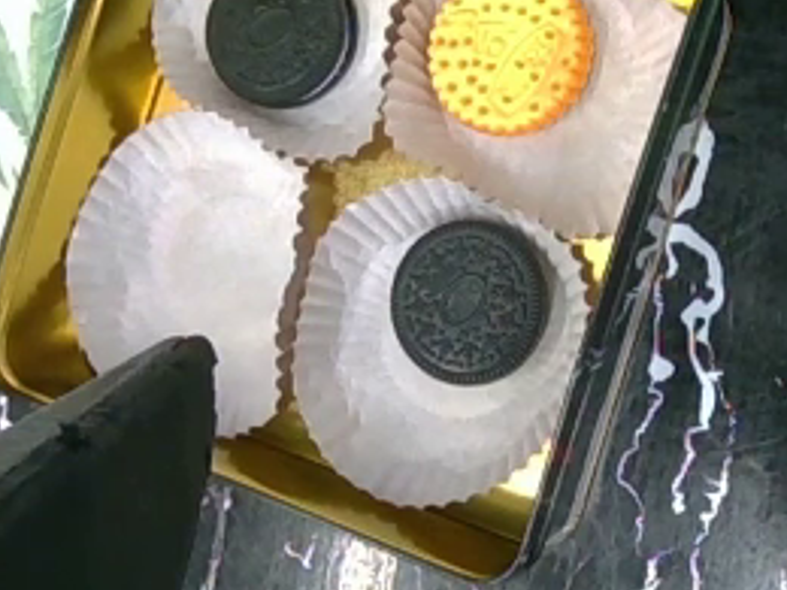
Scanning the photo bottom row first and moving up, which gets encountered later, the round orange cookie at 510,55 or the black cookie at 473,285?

the round orange cookie

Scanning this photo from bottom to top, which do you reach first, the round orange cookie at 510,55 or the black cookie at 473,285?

the black cookie

